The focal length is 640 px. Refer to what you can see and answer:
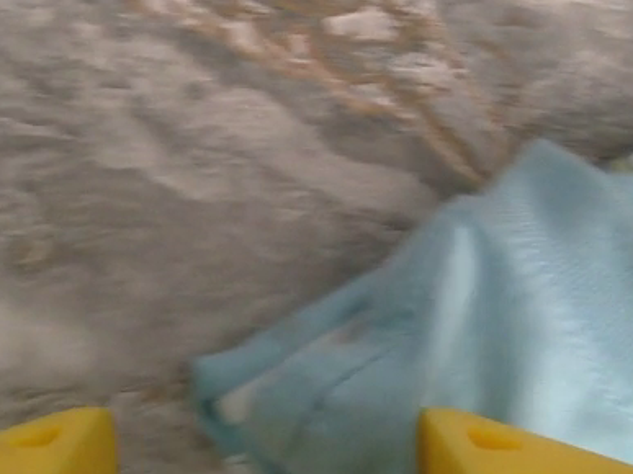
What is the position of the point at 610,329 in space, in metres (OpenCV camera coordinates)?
(0.048, 0.015, 0.112)

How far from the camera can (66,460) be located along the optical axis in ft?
0.240

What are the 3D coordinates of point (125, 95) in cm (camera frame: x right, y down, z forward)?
(-3.6, -2.7, 11.7)

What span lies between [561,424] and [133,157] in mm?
85

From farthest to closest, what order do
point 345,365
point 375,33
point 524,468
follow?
point 375,33 > point 345,365 > point 524,468

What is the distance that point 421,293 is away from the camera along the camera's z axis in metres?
0.109

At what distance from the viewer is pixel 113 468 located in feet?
0.309

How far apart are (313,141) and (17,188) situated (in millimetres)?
58

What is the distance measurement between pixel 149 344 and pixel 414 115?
0.075 metres

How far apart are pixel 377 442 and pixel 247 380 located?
2.7 cm

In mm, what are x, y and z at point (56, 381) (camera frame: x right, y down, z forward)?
(-44, 25, 107)

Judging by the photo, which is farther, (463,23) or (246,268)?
(463,23)

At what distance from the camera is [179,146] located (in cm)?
12.0

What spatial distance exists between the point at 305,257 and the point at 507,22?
0.262 feet

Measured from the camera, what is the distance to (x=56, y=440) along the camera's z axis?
0.077 metres

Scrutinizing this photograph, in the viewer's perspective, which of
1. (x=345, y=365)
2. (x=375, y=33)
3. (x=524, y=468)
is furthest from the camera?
(x=375, y=33)

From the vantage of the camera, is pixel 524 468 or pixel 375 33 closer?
pixel 524 468

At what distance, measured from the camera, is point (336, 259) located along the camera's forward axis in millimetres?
131

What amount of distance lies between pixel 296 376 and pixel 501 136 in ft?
0.264

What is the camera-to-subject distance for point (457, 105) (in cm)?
14.8

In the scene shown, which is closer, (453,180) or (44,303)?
(44,303)

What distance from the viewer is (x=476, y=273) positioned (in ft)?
0.362

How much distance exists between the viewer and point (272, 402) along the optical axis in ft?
0.346
